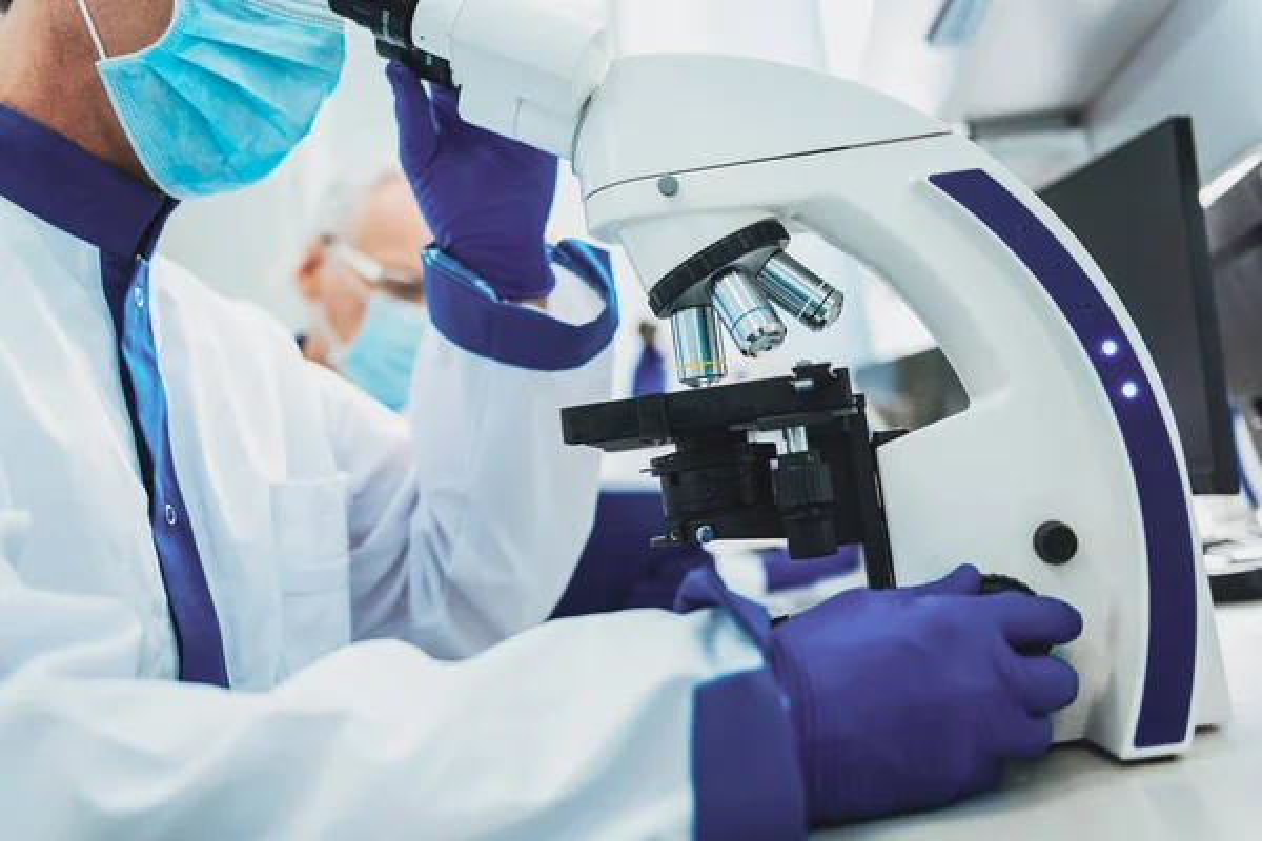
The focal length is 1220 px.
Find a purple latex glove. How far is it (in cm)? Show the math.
Pixel: (920, 692)
Edge pixels: (798, 732), (1080, 631)
Apparent size = sqrt((1080 - 798)^2 + (732 - 631)^2) = 300 px
Actual size ≈ 13.0 cm
Depth = focal length * actual size / apparent size = 1220 * 13.0 / 300 = 52.9 cm
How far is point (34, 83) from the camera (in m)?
0.75
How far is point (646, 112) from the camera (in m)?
0.59
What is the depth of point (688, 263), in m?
0.58
